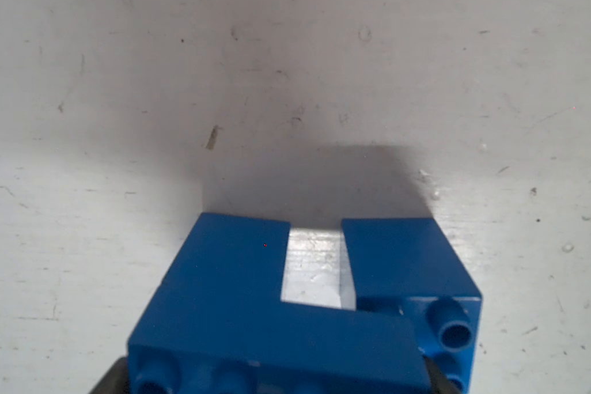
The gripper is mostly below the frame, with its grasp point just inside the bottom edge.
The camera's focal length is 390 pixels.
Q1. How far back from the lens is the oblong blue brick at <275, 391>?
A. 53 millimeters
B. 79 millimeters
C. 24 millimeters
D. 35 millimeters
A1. B.

